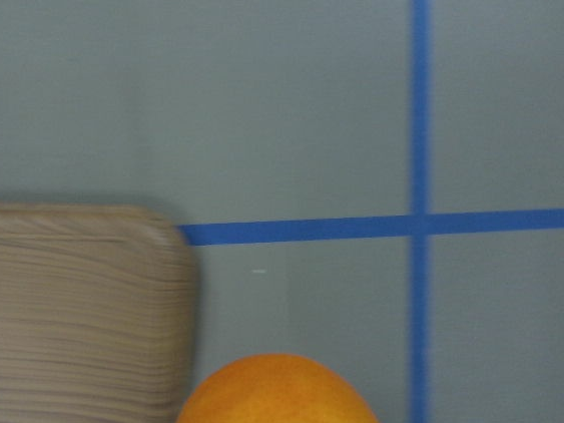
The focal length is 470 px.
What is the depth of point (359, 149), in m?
0.23
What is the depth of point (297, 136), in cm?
22.5
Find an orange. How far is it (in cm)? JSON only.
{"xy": [264, 396], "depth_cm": 13.9}
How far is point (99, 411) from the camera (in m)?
0.20
